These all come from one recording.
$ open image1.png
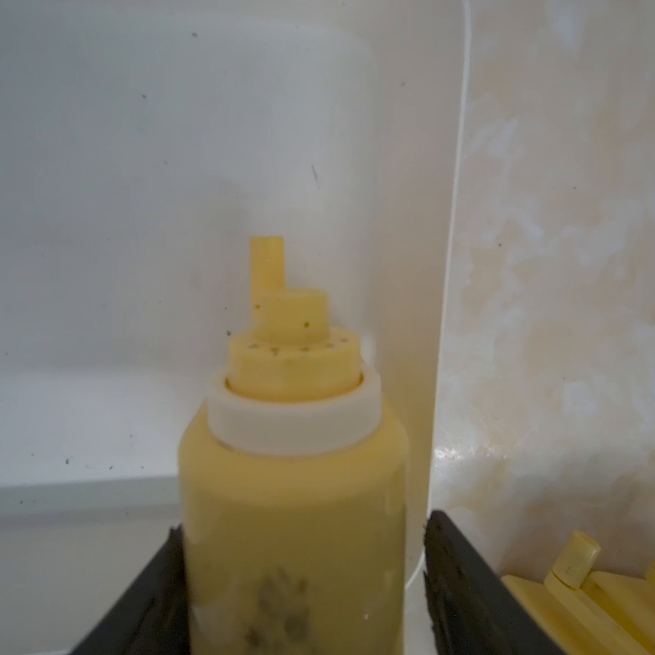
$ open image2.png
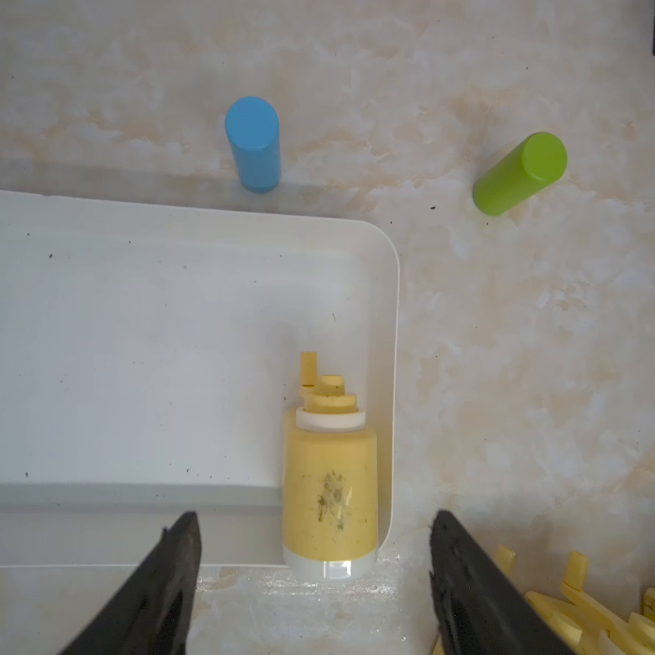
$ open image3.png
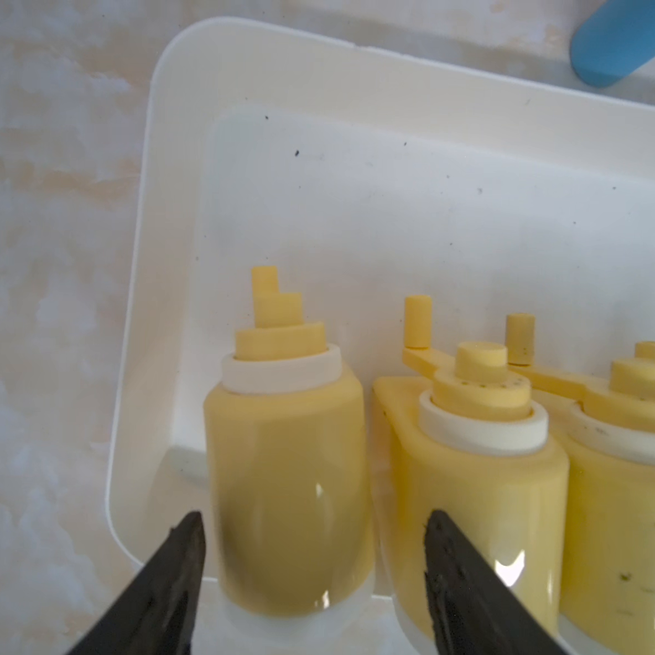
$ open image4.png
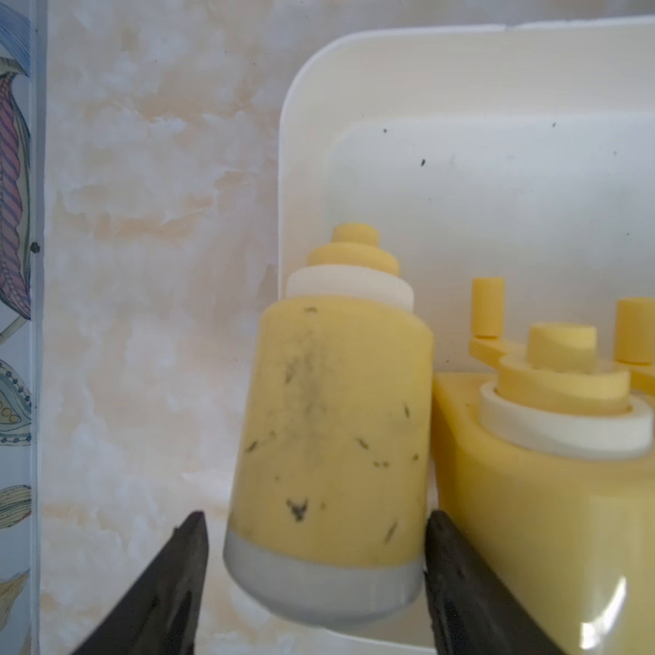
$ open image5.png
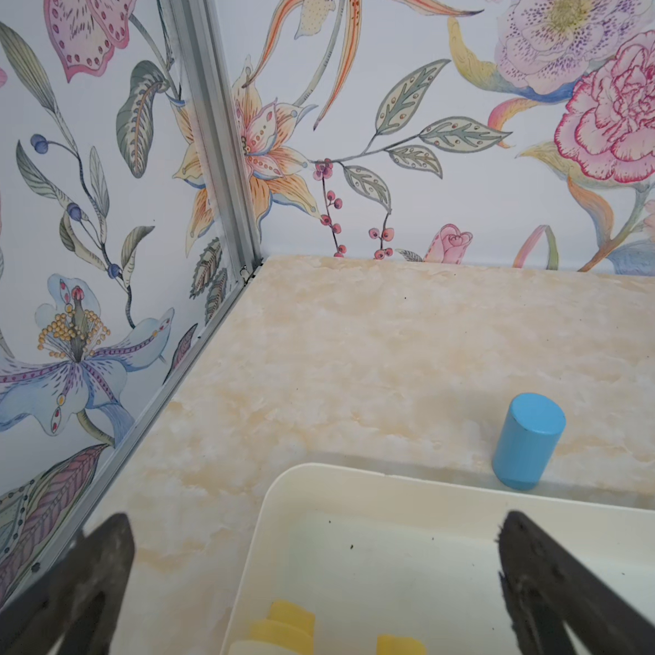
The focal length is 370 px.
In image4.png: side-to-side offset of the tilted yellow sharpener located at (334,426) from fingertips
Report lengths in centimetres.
right: 0.3 centimeters
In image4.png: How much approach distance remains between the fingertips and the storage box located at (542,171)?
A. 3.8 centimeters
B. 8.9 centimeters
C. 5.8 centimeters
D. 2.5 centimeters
B. 8.9 centimeters
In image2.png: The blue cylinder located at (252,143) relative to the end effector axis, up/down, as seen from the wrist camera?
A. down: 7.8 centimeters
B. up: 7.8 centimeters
B. up: 7.8 centimeters
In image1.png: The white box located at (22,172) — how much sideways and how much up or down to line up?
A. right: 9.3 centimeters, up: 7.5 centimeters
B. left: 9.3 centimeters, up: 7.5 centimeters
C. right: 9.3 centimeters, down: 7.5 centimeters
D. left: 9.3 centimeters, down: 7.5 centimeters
B. left: 9.3 centimeters, up: 7.5 centimeters
